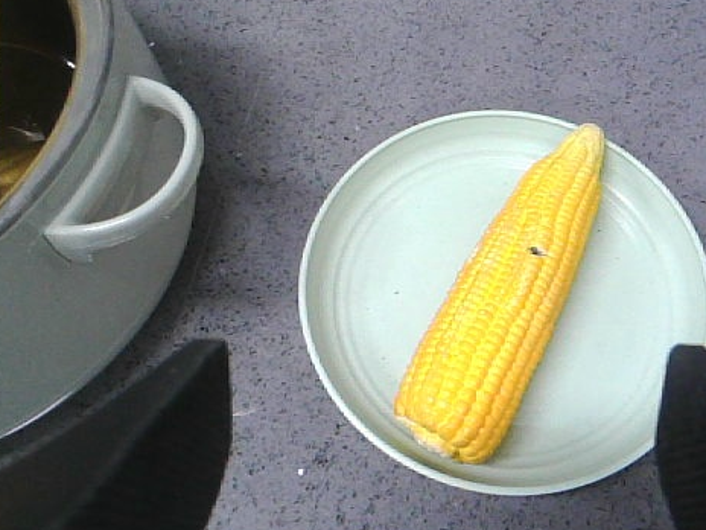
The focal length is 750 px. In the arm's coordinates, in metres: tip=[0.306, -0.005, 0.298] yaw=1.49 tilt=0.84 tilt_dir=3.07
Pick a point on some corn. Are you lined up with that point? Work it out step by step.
Corn: pixel (484, 343)
Where the gripper would land if it went straight down: (440, 527)
Gap right in the image ≈ 0.017 m
Gap up in the image ≈ 0.068 m
Image right, in the arm's axes = (cos(yaw), sin(yaw)) = (cos(1.49), sin(1.49)) = (0.081, 0.997)
Image up, in the arm's axes = (-sin(yaw), cos(yaw)) = (-0.997, 0.081)
Move = gap right × image right + gap up × image up = 0.017 × (0.081, 0.997) + 0.068 × (-0.997, 0.081) = (-0.066, 0.022) m
New position = tip + move = (0.306, -0.005) + (-0.066, 0.022) = (0.240, 0.017) m
Distance to move = √((-0.066)² + 0.022²) = 0.070 m
Lined up (within 0.02 m)? 0.070 ≥ 0.02, so no
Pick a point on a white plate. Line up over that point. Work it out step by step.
White plate: pixel (402, 218)
Where the gripper would land if it went straight down: (440, 527)
Gap right in the image ≈ -0.023 m
Gap up in the image ≈ 0.148 m
Image right, in the arm's axes = (cos(yaw), sin(yaw)) = (cos(1.49), sin(1.49)) = (0.081, 0.997)
Image up, in the arm's axes = (-sin(yaw), cos(yaw)) = (-0.997, 0.081)
Move = gap right × image right + gap up × image up = -0.023 × (0.081, 0.997) + 0.148 × (-0.997, 0.081) = (-0.149, -0.011) m
New position = tip + move = (0.306, -0.005) + (-0.149, -0.011) = (0.157, -0.016) m
Distance to move = √((-0.149)² + (-0.011)²) = 0.149 m
Lined up before the move (within 0.02 m)? 0.149 ≥ 0.02, so no
